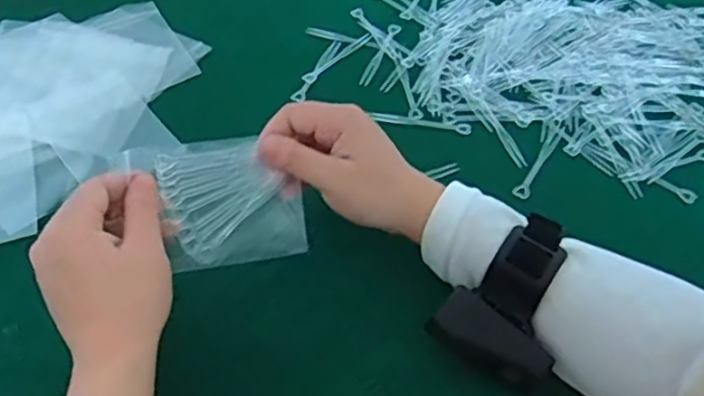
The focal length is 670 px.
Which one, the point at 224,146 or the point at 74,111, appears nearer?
the point at 224,146

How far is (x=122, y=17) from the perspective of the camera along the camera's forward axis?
0.621 meters

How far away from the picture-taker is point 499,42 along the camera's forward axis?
0.587 meters

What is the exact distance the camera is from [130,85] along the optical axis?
1.831 ft

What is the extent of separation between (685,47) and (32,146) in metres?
0.557

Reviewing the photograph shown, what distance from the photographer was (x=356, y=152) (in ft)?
1.341

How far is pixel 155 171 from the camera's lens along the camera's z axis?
0.406 metres

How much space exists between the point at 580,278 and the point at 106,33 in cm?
45.9

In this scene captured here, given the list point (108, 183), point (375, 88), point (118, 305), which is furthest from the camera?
point (375, 88)

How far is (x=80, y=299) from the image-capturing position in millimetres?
351

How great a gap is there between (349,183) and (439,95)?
18.2cm

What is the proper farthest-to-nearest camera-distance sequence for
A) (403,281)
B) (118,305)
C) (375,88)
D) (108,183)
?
(375,88), (403,281), (108,183), (118,305)

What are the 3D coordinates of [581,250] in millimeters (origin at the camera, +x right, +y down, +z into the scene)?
(135, 31, 391)

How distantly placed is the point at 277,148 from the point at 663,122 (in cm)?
31.8

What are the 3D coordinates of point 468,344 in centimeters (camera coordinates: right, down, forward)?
(6.6, 8.3, 37.7)

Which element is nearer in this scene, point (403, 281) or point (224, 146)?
point (224, 146)

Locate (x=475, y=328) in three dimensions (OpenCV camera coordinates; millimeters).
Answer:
(70, 74, 379)

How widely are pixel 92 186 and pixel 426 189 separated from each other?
0.649 ft

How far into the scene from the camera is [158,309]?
0.362 meters

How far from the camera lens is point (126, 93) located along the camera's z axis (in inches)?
21.78

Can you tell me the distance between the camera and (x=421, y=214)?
16.42 inches

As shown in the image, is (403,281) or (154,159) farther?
(403,281)

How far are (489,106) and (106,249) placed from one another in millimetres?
327
